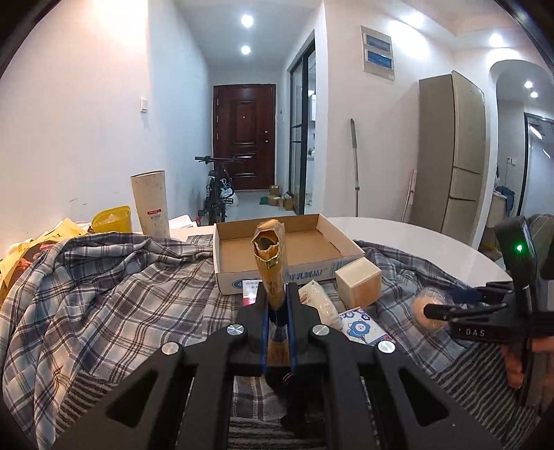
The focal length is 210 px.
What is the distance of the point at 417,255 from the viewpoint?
413 millimetres

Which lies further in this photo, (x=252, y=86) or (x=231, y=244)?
(x=252, y=86)

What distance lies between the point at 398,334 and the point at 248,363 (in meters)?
0.22

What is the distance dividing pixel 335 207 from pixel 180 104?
1766mm

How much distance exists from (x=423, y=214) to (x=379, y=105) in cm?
101.4

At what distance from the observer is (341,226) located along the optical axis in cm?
56.6

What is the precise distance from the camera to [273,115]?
3.63 meters

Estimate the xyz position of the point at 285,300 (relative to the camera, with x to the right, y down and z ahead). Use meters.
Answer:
(0.004, 0.032, 0.099)

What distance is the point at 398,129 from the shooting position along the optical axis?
4.717 feet

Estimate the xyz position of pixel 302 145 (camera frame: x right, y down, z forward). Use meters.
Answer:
(0.313, -1.059, 2.406)

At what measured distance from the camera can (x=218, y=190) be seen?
96.00 inches

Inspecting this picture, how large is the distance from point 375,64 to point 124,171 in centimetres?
194.5

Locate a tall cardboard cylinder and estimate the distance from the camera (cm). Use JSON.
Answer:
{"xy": [151, 205], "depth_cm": 39.2}

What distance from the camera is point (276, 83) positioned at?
3.33 m

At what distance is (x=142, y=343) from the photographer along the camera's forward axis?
0.19 meters

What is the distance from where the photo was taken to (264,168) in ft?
13.21

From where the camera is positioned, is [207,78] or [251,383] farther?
[207,78]

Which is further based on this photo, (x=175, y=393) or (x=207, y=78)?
(x=207, y=78)

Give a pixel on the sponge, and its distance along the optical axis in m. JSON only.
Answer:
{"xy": [420, 316], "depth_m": 0.208}

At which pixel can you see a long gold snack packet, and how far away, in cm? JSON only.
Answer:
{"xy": [270, 260], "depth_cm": 8.3}
